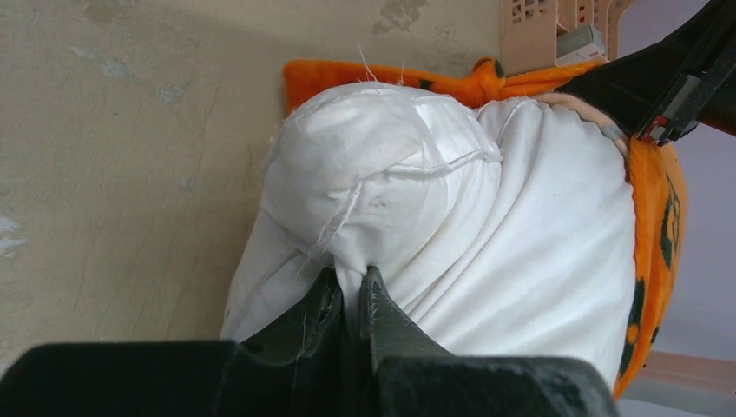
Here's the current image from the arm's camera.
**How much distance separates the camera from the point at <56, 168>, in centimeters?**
23.6

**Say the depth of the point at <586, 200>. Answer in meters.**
0.213

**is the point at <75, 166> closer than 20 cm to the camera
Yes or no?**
no

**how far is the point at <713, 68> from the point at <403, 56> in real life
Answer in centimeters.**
30.1

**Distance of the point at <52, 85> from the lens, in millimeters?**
234

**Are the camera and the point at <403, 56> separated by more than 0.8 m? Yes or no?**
no

